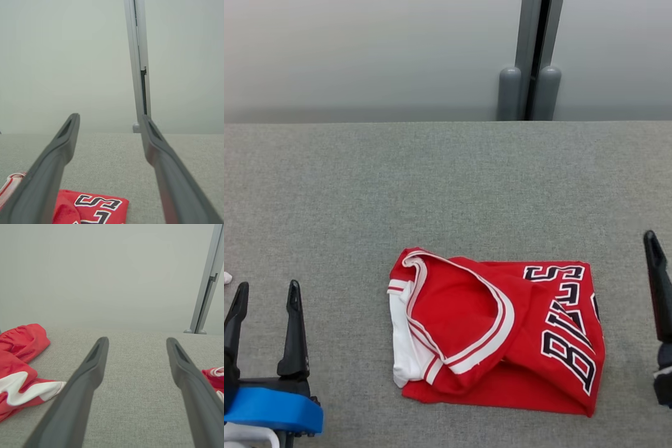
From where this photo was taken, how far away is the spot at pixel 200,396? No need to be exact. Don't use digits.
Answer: Six centimetres.
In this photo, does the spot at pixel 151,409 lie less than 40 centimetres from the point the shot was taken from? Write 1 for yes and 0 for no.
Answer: 1
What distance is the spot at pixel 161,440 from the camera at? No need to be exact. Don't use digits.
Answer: Seventeen centimetres.
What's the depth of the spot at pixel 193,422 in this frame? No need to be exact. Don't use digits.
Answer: Six centimetres.
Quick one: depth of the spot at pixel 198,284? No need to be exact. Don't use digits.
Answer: Fifty-eight centimetres.
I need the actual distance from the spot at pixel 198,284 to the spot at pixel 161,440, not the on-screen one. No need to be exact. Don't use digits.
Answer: Sixty-one centimetres.
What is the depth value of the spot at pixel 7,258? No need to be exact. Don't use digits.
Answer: Sixty-nine centimetres.
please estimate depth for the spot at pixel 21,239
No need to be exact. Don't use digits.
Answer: Sixty-four centimetres.
